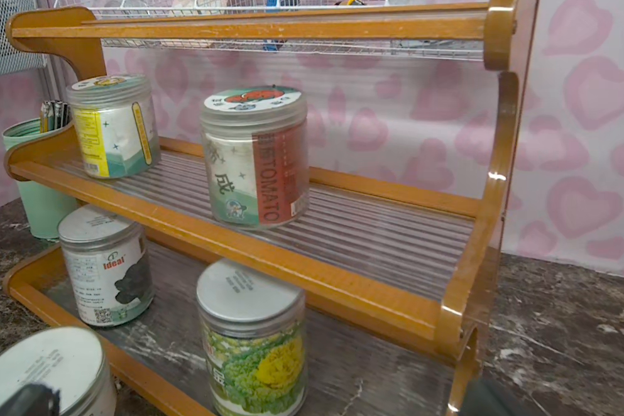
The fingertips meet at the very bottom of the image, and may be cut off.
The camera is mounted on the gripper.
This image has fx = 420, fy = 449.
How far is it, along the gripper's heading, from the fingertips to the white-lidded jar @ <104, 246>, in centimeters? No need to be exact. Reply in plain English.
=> The forward offset of the white-lidded jar @ <104, 246> from the gripper's fingertips along the gripper's pointing direction is 28 cm.
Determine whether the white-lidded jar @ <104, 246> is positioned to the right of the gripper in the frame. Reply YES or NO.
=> NO
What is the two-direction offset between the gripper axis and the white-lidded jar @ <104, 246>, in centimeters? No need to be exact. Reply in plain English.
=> In gripper coordinates, pointing the fingers straight at the white-lidded jar @ <104, 246> calls for a shift of 15 cm to the left and 16 cm down.
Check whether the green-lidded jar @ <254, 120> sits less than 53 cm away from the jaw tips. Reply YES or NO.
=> YES
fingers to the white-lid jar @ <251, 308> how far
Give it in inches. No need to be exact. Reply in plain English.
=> The distance from the fingertips to the white-lid jar @ <251, 308> is 8 in.
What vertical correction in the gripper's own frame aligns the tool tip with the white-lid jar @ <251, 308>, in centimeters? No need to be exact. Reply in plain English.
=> The up/down move of the end effector in its own frame that lines it up with the white-lid jar @ <251, 308> is 13 cm down.
